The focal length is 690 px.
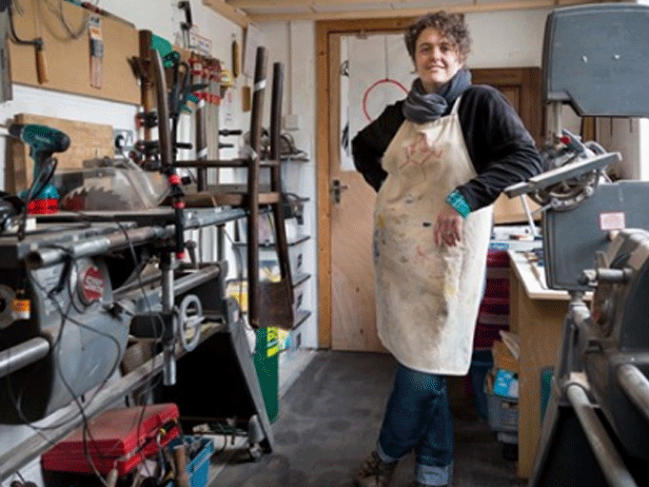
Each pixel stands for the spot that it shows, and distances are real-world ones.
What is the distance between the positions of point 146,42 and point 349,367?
224 centimetres

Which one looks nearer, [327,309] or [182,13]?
[182,13]

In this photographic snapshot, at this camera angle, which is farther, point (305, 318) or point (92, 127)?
point (305, 318)

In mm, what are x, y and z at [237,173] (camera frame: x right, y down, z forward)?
(-522, -422, 4196)

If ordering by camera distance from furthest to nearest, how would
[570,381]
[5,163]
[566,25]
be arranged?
[5,163], [566,25], [570,381]

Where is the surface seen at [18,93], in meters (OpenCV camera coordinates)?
(-0.97, -0.48, 2.22)

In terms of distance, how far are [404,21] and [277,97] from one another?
221 centimetres

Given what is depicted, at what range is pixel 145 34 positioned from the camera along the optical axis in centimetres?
285

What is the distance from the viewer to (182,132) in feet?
11.2

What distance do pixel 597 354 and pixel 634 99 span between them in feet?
2.26

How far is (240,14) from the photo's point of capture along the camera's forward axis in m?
4.19

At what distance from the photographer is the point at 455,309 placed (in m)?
2.23

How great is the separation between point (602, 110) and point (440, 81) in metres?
0.81

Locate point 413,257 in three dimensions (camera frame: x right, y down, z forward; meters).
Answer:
(0.29, 0.05, 2.26)

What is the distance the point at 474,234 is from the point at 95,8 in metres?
1.60

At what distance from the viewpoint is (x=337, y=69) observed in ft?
14.5

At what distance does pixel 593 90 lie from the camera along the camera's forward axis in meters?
1.55

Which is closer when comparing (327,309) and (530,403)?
(530,403)

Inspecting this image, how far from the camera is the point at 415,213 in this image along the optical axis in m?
2.26

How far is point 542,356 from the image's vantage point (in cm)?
250

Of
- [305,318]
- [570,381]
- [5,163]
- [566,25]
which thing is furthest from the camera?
[305,318]

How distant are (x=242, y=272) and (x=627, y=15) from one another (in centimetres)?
246

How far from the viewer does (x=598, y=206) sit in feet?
5.28
